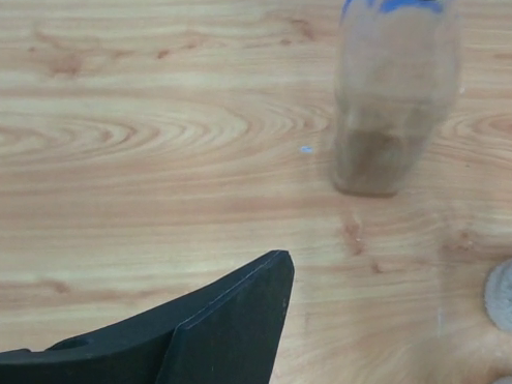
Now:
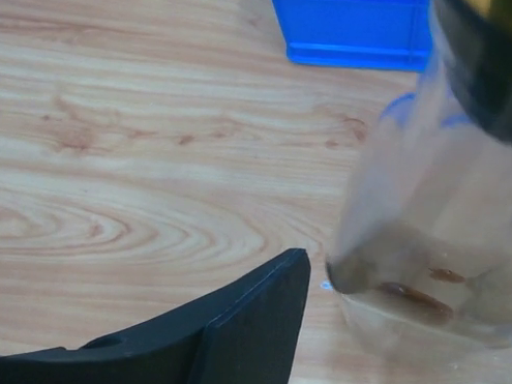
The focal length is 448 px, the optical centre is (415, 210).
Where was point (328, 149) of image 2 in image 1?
[284, 47]
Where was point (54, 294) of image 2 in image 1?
[86, 189]
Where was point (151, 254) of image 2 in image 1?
[158, 147]
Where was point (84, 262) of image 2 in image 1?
[104, 161]
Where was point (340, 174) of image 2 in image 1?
[297, 65]
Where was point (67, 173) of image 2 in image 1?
[66, 93]
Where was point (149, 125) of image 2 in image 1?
[127, 46]
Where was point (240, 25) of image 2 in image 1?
out of view
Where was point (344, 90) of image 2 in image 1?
out of view
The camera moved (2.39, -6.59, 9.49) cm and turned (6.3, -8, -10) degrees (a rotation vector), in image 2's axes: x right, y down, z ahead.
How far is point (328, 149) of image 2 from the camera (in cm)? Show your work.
Same point in image 1: (284, 47)
Lens distortion: small
Corrected for the turn = (284, 47) rotated by (-6.3, 8, 10) degrees = (377, 90)
Parallax in y = 90 - 149 = -59 px
Pixels from centre = 90 - 210 = -120 px
Depth = (focal length * move down - pixels from centre * move ahead) / parallax = (448 * (-6.59) - (-120) * 9.49) / (-59) = (-2952.32 - (-1138.8)) / (-59) = -1813.52 / (-59) = 30.7 cm
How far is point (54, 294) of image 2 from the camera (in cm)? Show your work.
Same point in image 1: (86, 189)
Lens distortion: too large to triangulate
Estimated depth: about 26.4 cm
